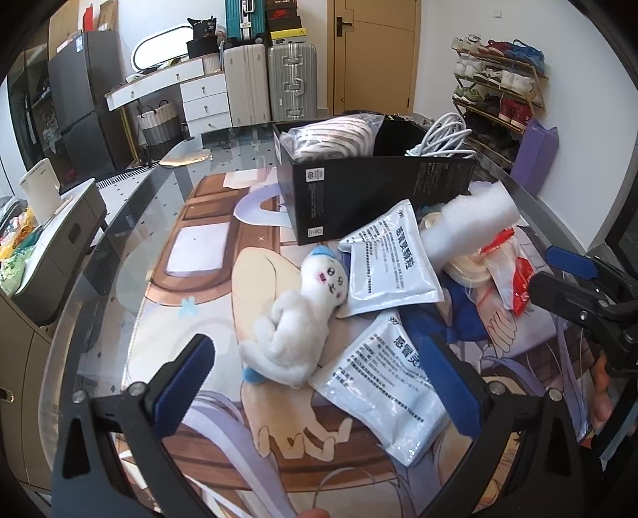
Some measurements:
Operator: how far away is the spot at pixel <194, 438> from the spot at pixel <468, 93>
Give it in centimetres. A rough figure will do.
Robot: Looks like 203 cm.
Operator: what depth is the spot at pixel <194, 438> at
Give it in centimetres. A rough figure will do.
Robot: Depth: 10 cm.
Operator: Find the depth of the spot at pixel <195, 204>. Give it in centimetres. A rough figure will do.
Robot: Approximately 26 cm.
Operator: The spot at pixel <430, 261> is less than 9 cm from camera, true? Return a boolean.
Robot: false
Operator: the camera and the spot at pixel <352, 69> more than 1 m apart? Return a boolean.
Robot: true
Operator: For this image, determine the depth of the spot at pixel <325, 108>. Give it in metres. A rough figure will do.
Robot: Estimated at 2.06 m.
